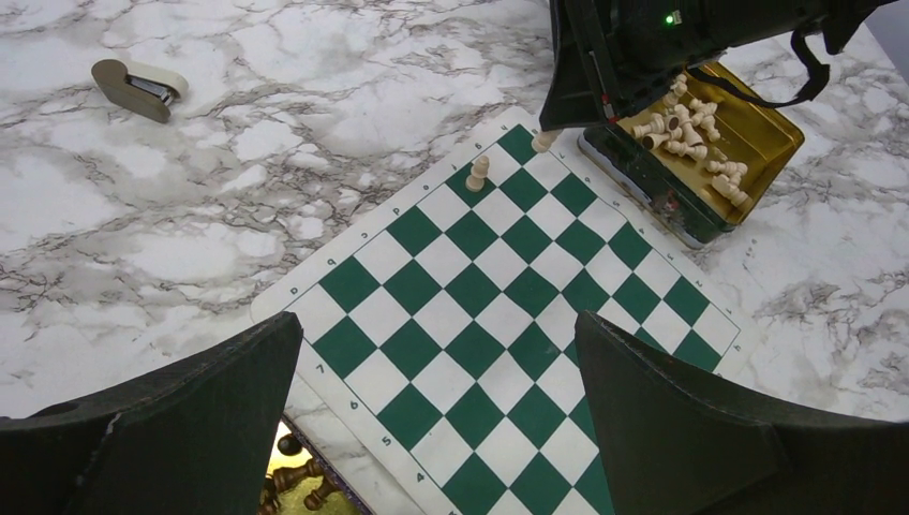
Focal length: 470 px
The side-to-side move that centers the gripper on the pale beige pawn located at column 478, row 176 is 2.7 cm right.
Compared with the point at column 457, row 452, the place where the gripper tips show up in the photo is higher.
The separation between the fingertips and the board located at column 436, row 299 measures 24.4 cm.
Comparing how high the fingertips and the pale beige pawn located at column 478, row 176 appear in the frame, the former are lower.
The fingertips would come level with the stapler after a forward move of 28.8 cm.
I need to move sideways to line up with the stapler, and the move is 26.2 cm left.
